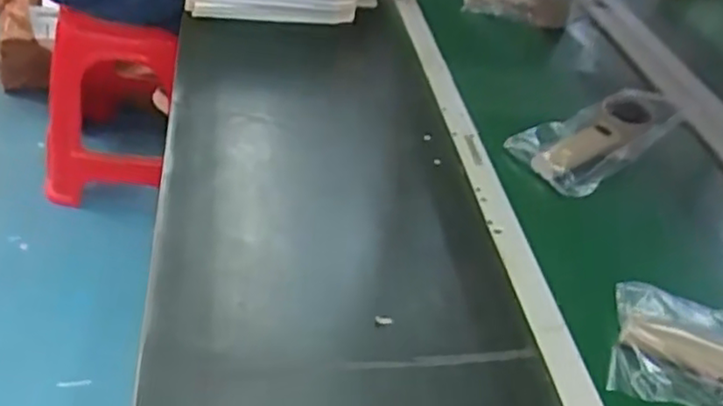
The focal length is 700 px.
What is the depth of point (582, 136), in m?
0.754
